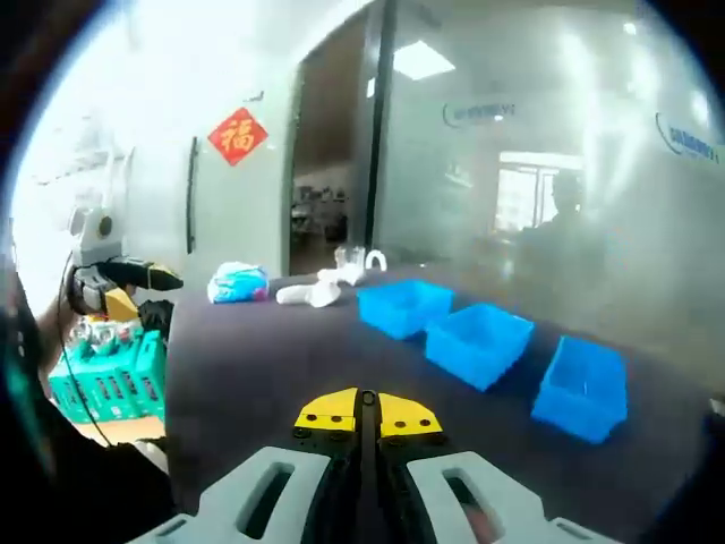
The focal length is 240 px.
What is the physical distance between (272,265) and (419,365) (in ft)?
5.132

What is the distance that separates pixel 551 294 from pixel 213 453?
0.673m

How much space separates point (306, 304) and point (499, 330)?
383 mm

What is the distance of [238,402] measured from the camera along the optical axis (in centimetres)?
20.8

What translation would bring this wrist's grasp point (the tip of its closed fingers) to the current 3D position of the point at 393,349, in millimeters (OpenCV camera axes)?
(17, 50, 225)

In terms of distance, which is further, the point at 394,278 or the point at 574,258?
the point at 394,278

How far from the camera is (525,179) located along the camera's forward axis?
46.9cm

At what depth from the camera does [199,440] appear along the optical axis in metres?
0.143

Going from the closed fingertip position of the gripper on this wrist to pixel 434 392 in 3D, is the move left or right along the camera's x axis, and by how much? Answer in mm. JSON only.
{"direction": "right", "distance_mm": 60}

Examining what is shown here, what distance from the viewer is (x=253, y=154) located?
1.312m

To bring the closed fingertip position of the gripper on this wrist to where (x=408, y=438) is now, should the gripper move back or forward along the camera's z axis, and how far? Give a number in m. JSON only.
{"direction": "back", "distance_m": 0.062}

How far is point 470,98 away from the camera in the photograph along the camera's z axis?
508 mm

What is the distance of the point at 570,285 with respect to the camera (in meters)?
0.426

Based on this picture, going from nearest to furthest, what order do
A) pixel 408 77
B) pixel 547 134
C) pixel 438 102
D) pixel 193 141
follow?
pixel 547 134, pixel 438 102, pixel 408 77, pixel 193 141

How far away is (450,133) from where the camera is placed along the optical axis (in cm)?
59.5

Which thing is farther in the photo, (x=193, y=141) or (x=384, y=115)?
(x=193, y=141)

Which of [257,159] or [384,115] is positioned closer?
[384,115]

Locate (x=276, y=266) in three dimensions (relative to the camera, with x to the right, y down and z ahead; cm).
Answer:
(-71.5, -9.4, 165.7)

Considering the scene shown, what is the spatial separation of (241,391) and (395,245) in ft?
2.330

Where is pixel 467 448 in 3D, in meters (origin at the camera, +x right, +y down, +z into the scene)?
(0.088, 0.160, 0.175)

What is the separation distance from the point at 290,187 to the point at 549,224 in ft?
5.176

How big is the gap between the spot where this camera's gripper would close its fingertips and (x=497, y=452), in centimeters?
15.8

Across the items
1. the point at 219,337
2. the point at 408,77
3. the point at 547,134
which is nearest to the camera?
the point at 219,337

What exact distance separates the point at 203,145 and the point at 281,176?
0.631 metres

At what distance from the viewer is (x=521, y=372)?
289 mm

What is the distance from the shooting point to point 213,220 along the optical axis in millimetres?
1302

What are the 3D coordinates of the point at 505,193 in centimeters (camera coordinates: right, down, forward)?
(33.2, -22.0, 51.7)
